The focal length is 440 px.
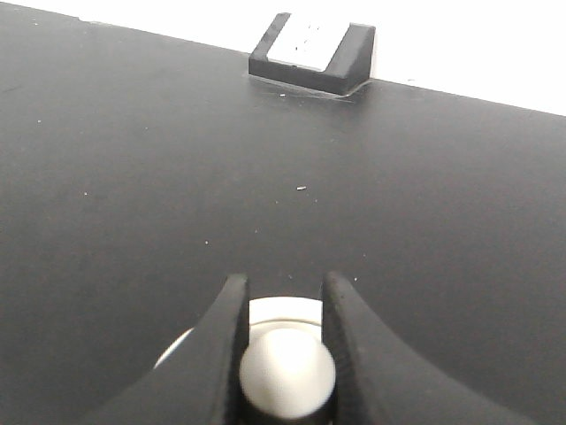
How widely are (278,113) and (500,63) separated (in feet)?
0.902

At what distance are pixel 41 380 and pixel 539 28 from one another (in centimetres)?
56.4

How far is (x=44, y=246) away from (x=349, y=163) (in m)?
0.258

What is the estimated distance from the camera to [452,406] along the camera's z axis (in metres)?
0.063

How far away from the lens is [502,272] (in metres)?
0.293

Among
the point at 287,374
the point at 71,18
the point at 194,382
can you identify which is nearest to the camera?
the point at 194,382

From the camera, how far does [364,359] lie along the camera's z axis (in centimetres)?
7.9

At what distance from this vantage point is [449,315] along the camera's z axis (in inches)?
10.22

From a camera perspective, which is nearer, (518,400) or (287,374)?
(287,374)

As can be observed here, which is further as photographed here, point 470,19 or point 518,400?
point 470,19

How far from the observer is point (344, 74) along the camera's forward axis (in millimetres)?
545

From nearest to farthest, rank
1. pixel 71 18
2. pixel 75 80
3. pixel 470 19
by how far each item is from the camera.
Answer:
pixel 470 19, pixel 75 80, pixel 71 18

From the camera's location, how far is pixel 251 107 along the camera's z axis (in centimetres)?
51.6

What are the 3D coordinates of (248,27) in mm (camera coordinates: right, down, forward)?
(-52, -263, 687)

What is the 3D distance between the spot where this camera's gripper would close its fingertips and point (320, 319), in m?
0.022

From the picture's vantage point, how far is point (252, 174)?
38.8 cm

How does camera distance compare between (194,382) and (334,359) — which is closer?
(194,382)

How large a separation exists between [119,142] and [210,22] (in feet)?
1.218

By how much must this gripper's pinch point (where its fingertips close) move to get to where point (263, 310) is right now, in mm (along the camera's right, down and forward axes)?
(-6, 6, 19)

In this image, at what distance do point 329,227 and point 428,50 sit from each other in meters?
0.352

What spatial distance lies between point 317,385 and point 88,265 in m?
0.236

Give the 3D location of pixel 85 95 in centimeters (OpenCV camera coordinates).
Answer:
(-23.6, -12.2, 53.1)

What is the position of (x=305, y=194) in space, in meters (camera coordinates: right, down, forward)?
(0.020, -0.002, 0.364)

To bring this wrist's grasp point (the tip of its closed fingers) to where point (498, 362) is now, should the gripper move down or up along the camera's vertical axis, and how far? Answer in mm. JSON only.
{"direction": "down", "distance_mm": 58}

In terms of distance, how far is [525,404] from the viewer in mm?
214

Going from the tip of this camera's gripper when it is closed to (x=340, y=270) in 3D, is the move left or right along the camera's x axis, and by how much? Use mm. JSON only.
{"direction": "right", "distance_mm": 38}

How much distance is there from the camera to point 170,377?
72 mm
